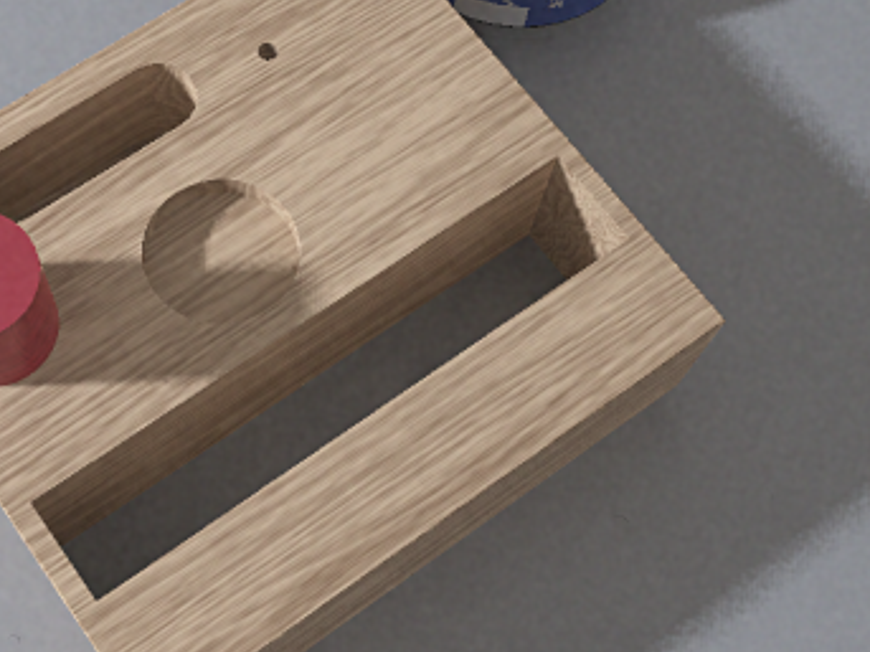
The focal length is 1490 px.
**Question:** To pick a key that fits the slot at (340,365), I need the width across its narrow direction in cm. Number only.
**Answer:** 3.0

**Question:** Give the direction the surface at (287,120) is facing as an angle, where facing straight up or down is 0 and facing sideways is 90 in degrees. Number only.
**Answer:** 0

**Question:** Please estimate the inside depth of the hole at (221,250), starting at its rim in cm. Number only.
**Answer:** 0.8

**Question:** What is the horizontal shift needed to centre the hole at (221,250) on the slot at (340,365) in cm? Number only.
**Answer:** 4.5

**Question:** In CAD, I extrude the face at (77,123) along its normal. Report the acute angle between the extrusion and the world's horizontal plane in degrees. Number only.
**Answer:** 1

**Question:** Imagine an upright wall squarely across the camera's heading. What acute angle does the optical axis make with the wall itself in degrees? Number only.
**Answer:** 22

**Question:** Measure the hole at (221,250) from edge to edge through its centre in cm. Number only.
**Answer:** 4.2

